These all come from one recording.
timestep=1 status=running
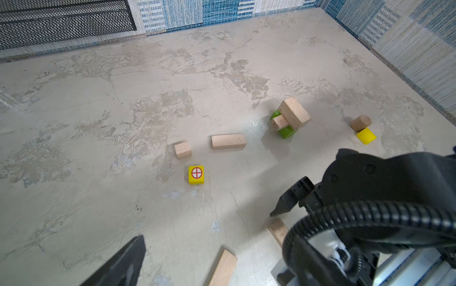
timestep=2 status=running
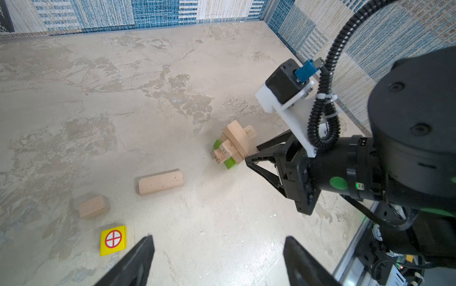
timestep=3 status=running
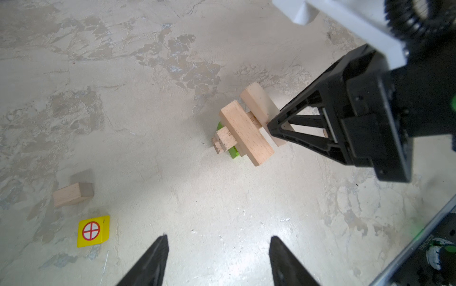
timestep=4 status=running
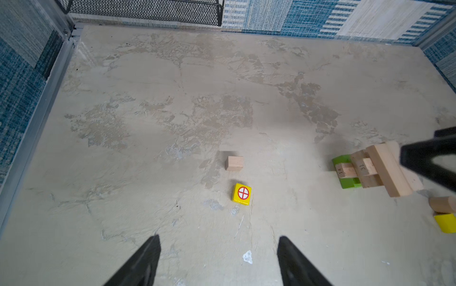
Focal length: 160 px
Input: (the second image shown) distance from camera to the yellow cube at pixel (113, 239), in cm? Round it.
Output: 23 centimeters.
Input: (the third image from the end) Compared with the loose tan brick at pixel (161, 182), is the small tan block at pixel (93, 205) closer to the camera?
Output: Yes.
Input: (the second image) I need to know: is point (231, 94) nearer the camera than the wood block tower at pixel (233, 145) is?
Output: No.
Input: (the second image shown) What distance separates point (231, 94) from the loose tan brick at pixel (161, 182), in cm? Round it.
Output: 28 centimeters.
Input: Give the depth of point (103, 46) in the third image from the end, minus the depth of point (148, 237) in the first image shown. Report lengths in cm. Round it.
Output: 12 centimeters.
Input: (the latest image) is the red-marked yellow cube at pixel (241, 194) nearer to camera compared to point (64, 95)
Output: Yes.
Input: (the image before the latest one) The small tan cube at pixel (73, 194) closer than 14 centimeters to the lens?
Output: No.
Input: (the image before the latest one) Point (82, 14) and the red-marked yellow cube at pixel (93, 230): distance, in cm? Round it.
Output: 38 centimeters.
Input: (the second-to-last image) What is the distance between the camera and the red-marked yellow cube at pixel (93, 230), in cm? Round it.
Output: 21 centimeters.
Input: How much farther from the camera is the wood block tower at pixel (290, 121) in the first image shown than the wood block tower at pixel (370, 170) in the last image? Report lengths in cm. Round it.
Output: 9 centimeters.
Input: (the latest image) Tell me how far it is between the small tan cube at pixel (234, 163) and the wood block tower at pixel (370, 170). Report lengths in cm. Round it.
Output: 22 centimeters.
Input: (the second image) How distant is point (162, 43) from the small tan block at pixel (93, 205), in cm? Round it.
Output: 41 centimeters.
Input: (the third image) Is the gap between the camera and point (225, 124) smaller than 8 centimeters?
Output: No.
